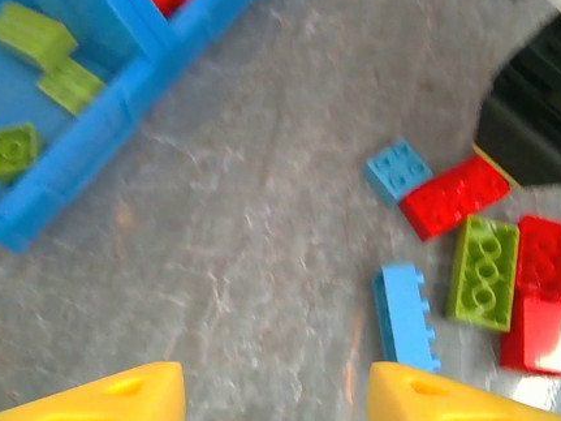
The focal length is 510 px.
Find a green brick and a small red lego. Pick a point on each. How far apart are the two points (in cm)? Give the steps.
Green brick: at (480, 297), depth ≈ 31.0 cm
Small red lego: at (473, 187), depth ≈ 32.9 cm
Offset in the image plane ≈ 6.8 cm
Depth offset = 32.9 − 31.0 = 1.9 cm
Distance = √(offset in the image plane² + depth offset²) = √(6.8² + 1.9²) = 7.1 cm
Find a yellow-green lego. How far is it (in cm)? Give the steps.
Location: (30, 34)
Edge pixels: (17, 55), (44, 15)
Apparent size = √((44 − 17)² + (55 − 15)²) = 48 px
Physical size ≈ 3.6 cm
Distance = focal length × physical size ÷ apparent size = 510 × 3.6 ÷ 48 = 38.2 cm
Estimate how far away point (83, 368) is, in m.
0.31
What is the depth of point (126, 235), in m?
0.34
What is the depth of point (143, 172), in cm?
35.6
